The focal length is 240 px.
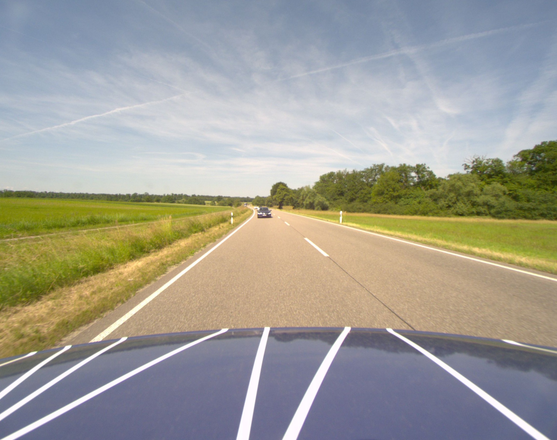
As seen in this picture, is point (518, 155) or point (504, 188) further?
point (518, 155)

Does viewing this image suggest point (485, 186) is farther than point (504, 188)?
Yes

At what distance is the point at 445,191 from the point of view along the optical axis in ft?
256

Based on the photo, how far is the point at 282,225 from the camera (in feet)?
64.4

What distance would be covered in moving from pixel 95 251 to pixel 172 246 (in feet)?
12.3

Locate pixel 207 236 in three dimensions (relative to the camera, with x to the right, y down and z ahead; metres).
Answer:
(-4.15, 0.95, 13.59)

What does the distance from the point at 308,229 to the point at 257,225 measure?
5531 mm

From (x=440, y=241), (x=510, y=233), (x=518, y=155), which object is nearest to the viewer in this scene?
(x=440, y=241)

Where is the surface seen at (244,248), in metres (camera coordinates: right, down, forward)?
(-1.39, 1.14, 9.57)

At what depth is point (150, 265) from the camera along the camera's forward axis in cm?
691

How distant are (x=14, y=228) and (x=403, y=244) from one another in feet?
60.3

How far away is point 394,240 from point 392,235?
2.06 metres

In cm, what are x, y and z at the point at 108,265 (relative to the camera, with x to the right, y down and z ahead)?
(-482, 127, 656)

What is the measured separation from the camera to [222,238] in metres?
12.8

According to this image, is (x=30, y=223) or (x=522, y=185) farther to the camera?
(x=522, y=185)

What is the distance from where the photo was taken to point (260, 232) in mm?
15144

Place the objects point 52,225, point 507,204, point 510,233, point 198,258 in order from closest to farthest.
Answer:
1. point 198,258
2. point 52,225
3. point 510,233
4. point 507,204

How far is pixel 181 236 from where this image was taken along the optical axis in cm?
1250

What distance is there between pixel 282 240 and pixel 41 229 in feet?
44.0

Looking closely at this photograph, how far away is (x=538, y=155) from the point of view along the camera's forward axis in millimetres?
78436

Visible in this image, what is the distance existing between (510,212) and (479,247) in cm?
7521

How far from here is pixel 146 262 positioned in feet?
24.6

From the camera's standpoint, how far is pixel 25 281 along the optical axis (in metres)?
4.61
